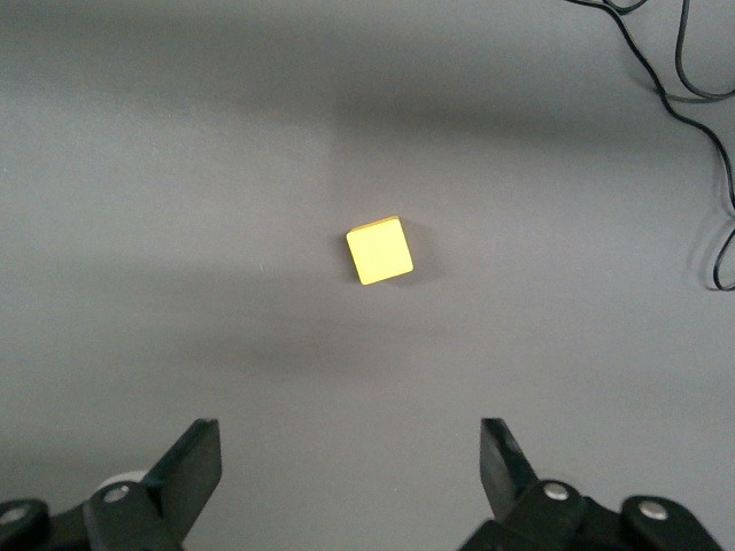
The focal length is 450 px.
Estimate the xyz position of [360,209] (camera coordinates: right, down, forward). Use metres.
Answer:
(-0.010, -0.068, 0.447)

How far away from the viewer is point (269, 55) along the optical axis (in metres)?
0.423

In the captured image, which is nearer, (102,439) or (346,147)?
(346,147)

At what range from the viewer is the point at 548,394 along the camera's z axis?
0.473 meters

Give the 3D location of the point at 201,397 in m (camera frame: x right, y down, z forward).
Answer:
(-0.189, 0.135, 0.494)

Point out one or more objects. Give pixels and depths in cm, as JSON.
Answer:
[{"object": "block", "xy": [381, 250], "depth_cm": 40.3}]

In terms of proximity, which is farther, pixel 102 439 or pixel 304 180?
pixel 102 439

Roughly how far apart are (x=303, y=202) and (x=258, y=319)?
0.134 meters

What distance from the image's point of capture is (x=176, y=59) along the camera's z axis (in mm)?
428

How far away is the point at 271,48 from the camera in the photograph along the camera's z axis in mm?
422

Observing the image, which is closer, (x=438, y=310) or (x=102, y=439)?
(x=438, y=310)

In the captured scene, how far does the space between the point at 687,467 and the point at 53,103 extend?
76.8 centimetres

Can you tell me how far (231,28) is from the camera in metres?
0.420

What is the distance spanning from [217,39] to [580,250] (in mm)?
411

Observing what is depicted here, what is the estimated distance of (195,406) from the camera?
0.497 meters

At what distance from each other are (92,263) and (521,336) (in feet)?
1.515

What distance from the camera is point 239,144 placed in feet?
1.444

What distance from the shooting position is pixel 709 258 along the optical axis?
0.439 meters
